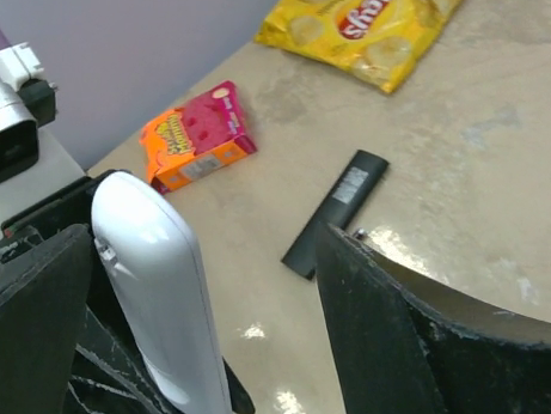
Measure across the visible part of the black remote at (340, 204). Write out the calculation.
Real size ~ 14.9 cm
Opposite edges: (295, 270), (374, 155)
Apparent size = sqrt((374 - 295)**2 + (270 - 155)**2) = 140 px
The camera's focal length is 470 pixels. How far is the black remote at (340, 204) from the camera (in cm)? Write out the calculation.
Distance = focal length * real size / apparent size = 470 * 14.9 / 140 = 50.0 cm
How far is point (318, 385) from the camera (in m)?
0.43
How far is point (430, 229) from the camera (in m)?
0.45
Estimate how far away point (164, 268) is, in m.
0.13
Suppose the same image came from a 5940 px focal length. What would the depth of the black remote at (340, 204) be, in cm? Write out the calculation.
Distance = focal length * real size / apparent size = 5940 * 14.9 / 140 = 632.2 cm
